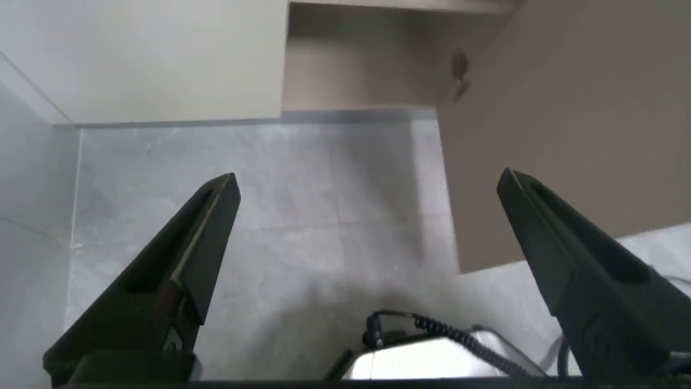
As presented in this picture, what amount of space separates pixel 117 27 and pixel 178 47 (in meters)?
0.08

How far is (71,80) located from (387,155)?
2.168ft

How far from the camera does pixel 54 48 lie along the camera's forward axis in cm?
48.8

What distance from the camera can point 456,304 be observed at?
2.681 feet

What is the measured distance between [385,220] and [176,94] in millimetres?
524

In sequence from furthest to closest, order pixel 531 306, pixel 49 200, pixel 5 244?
1. pixel 531 306
2. pixel 49 200
3. pixel 5 244

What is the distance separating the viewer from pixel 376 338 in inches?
22.33

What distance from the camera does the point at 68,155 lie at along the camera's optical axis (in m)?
0.70

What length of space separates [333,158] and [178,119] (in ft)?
1.17

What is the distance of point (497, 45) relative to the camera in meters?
0.64

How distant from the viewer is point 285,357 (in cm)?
71.0

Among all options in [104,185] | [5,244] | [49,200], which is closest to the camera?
[5,244]

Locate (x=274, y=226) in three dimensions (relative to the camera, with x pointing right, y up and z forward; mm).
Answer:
(-153, -65, 794)

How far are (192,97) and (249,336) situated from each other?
0.48m

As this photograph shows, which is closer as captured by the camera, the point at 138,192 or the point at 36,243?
the point at 36,243

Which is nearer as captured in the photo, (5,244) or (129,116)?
(5,244)

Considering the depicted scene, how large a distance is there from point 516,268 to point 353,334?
1.480ft

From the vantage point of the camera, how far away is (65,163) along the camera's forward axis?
0.69m

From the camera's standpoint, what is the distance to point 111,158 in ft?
2.49

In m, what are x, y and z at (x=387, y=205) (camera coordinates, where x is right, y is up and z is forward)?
(0.111, -0.020, 0.867)

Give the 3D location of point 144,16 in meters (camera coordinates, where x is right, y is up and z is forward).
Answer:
(-0.264, 0.241, 0.461)

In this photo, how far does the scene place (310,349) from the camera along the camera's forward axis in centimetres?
72.4
